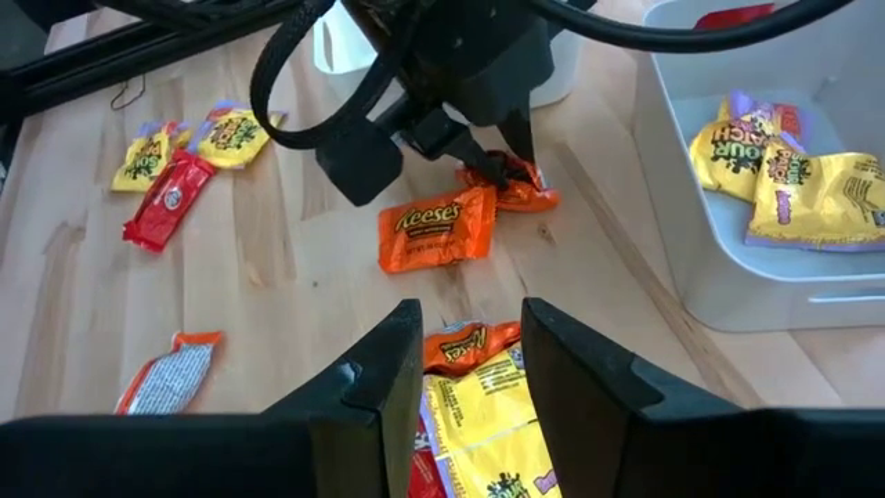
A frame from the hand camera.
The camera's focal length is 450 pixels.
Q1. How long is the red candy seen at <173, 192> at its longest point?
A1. About 0.085 m

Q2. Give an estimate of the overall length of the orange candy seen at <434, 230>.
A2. About 0.081 m

